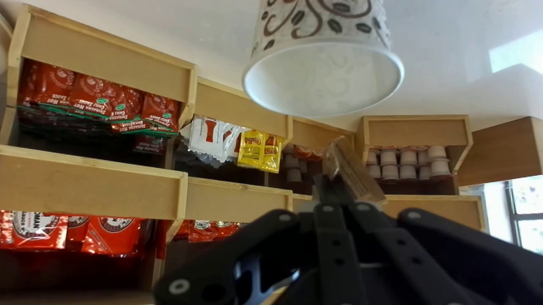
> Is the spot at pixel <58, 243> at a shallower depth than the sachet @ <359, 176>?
no
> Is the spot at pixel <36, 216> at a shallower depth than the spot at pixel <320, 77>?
no
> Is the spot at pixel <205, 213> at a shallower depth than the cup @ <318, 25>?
no
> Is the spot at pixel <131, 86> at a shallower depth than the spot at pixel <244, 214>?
yes
